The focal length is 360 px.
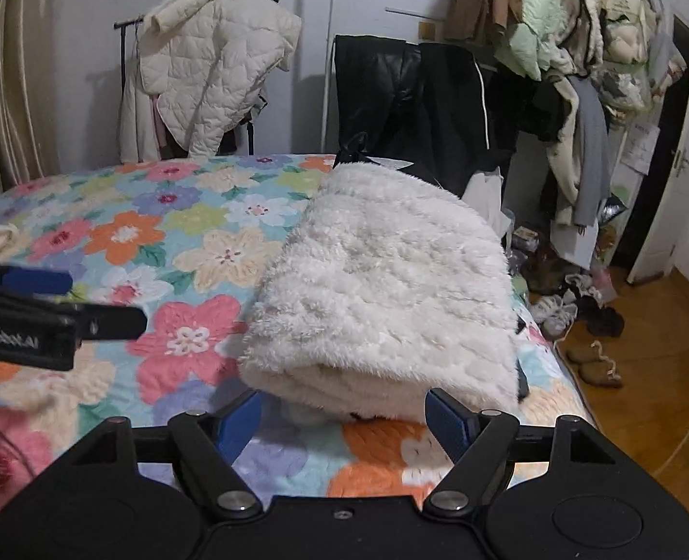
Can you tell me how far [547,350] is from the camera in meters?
0.407

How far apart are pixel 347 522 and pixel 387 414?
0.774ft

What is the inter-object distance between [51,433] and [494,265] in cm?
47.9

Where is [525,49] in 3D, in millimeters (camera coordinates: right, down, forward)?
(617, -816, 947)

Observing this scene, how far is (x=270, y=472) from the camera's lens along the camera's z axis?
26.4 centimetres

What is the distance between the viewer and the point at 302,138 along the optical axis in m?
1.515

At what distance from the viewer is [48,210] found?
2.185ft

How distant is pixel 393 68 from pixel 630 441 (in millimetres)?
1607

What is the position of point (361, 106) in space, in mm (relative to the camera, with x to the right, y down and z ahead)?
(62, -616, 1178)

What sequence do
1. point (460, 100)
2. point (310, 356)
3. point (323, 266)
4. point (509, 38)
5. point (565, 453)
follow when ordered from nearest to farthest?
1. point (565, 453)
2. point (310, 356)
3. point (323, 266)
4. point (509, 38)
5. point (460, 100)

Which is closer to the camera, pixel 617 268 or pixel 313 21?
pixel 313 21

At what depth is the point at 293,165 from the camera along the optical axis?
0.916 meters

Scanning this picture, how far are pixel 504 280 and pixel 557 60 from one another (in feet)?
4.338

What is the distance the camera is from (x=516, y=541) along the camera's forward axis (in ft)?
0.131

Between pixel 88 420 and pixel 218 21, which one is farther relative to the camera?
pixel 218 21

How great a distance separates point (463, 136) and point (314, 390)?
1177 mm

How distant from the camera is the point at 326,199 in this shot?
0.376 metres

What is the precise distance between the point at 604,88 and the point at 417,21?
0.871 meters

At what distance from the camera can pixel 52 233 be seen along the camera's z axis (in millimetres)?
570

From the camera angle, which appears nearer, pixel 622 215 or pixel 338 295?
pixel 338 295

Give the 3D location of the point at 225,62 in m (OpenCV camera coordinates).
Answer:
(-0.369, -0.699, 0.954)

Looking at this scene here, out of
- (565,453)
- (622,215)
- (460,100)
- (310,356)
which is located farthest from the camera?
(622,215)

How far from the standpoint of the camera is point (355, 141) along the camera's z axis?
1.229 metres
